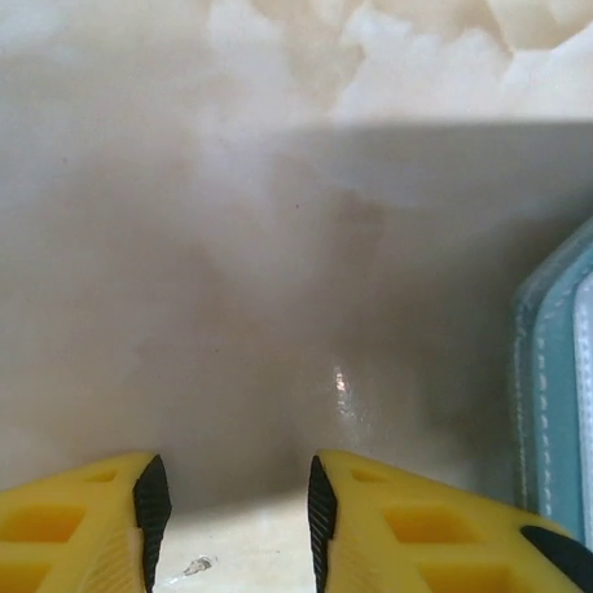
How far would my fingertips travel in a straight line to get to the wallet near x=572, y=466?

5.3 centimeters.

